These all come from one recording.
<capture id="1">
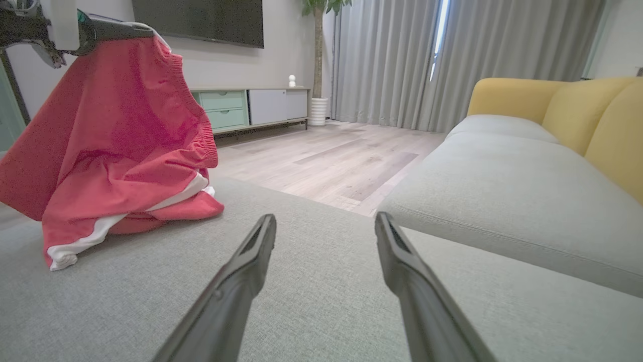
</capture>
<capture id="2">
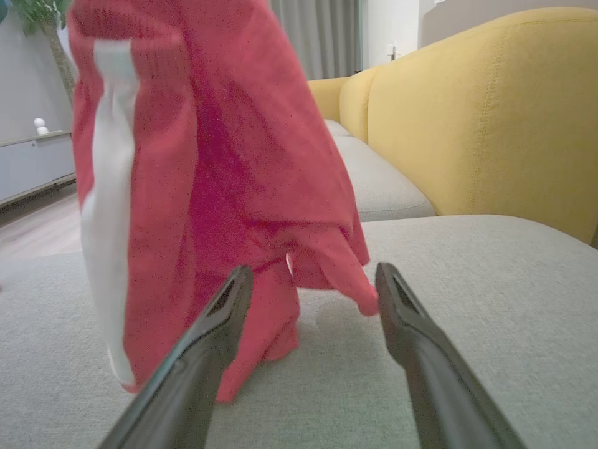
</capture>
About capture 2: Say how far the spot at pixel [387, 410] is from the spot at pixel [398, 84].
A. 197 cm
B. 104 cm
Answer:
B. 104 cm
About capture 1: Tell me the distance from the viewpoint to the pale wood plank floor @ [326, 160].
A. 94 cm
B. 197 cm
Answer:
B. 197 cm
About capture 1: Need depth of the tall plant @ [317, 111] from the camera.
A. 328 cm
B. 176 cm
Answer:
A. 328 cm
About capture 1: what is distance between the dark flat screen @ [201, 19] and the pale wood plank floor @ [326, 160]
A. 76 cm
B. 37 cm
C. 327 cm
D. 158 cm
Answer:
D. 158 cm
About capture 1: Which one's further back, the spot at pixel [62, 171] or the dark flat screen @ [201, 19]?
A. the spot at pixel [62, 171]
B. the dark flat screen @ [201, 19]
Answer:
B. the dark flat screen @ [201, 19]
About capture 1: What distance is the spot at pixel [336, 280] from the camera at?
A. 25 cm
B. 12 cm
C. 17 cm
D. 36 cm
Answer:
A. 25 cm
